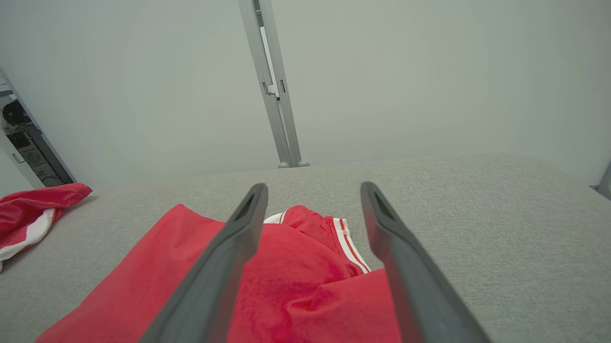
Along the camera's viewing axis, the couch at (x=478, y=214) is two hundred eighty-one millimetres out.
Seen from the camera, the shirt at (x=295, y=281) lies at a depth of two hundred nine millimetres.
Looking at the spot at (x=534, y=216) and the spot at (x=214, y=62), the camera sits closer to the spot at (x=534, y=216).
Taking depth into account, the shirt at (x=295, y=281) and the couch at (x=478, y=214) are two hundred thirty-three millimetres apart.
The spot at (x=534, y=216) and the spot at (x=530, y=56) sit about five hundred eleven millimetres from each other.
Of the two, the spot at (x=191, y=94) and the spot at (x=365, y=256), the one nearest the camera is the spot at (x=365, y=256).
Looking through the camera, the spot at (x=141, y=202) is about four hundred forty-three millimetres away.
